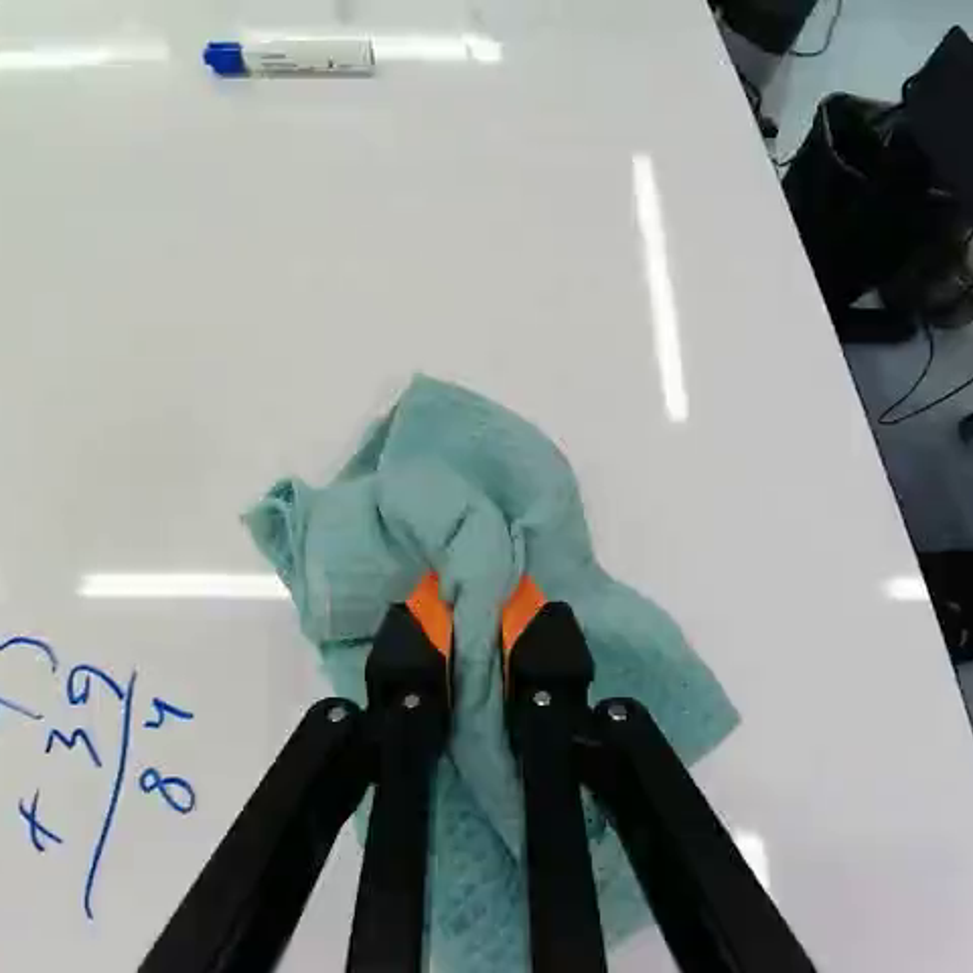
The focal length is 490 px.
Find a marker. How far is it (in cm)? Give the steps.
Position in the image: (298, 55)
Edge pixels: (203, 57), (373, 57)
Size in the image = 373 - 203 = 170 px
Actual size ≈ 11.9 cm
Depth = focal length × actual size / size in the image = 490 × 11.9 / 170 = 34.3 cm
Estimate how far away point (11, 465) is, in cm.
24.0
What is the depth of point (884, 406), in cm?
118.9
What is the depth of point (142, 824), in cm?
19.2
